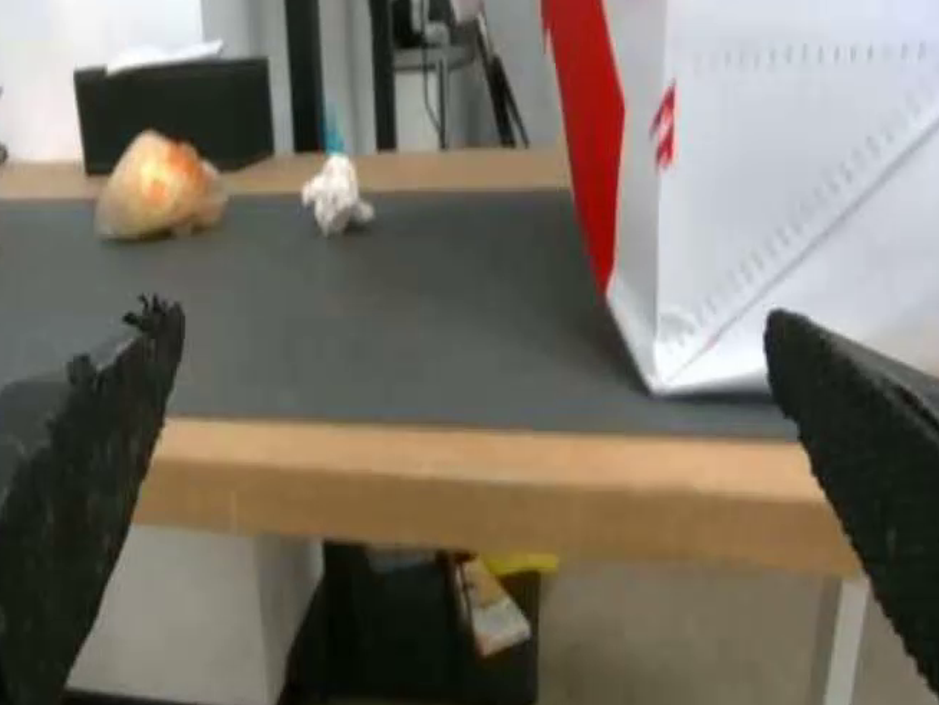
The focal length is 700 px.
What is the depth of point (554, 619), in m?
1.381
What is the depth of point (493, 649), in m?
1.216
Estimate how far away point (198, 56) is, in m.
0.833
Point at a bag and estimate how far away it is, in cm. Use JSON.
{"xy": [847, 83], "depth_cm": 23.7}
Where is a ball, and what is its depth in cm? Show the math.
Position in the image: (157, 188)
Edge pixels: (97, 192), (218, 172)
Span in the image = sqrt((218 - 97)^2 + (192 - 172)^2) = 123 px
True span ≈ 9.2 cm
Depth = focal length * true span / span in the image = 700 * 9.2 / 123 = 52.4 cm
